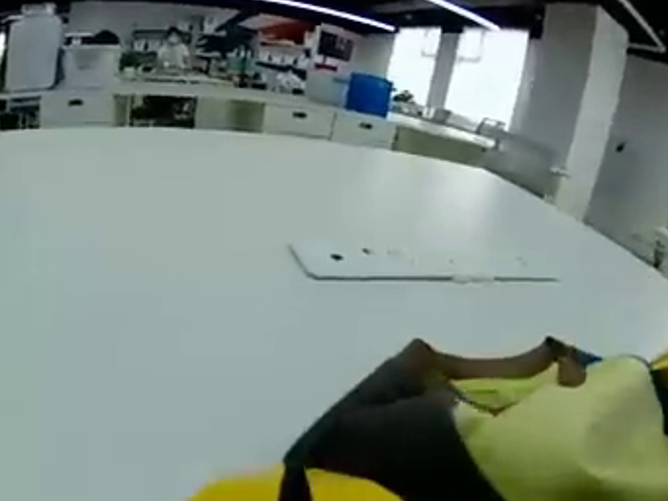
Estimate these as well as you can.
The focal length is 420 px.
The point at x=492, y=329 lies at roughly 27.4 centimeters from the camera.
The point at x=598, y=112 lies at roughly 336.9 centimeters from the camera.
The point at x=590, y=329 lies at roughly 31.0 centimeters from the camera.
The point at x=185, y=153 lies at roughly 57.6 centimeters from the camera.
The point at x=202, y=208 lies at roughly 37.4 centimeters from the camera.
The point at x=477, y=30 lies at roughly 498.6 centimeters from the camera.
